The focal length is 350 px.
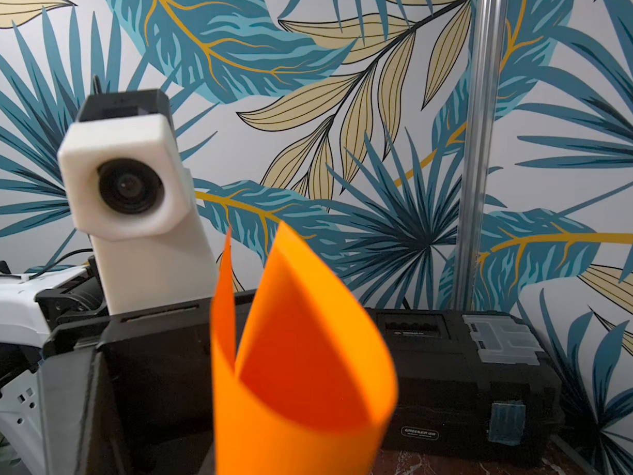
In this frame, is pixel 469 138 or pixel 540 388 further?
pixel 469 138

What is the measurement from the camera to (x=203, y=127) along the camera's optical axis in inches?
24.00

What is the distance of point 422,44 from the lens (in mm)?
687

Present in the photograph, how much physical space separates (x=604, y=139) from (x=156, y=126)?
0.66 metres

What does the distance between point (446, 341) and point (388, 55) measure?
489mm

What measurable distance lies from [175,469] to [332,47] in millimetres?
647

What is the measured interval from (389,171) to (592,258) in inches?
13.82

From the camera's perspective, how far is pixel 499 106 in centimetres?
73.2

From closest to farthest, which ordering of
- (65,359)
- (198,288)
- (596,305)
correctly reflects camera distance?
(65,359)
(198,288)
(596,305)

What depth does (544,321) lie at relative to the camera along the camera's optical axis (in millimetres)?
703

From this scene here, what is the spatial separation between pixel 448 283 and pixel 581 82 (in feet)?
1.45

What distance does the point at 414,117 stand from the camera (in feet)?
2.38

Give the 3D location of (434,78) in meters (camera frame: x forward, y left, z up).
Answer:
(0.716, -0.217, 0.279)

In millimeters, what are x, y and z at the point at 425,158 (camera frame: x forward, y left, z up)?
(763, -215, 148)

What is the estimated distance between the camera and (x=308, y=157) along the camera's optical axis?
2.250 ft

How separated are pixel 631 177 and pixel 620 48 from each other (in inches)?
6.32

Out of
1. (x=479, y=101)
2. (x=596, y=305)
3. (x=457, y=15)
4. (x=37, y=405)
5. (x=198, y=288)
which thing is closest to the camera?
(x=198, y=288)

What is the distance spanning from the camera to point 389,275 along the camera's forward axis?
83.1 centimetres

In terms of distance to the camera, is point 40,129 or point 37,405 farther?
point 40,129

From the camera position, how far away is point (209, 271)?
0.500ft

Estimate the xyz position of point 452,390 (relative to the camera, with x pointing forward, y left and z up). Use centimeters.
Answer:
(57.8, -21.3, -22.9)

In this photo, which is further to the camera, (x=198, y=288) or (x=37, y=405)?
(x=37, y=405)

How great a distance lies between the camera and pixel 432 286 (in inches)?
34.48
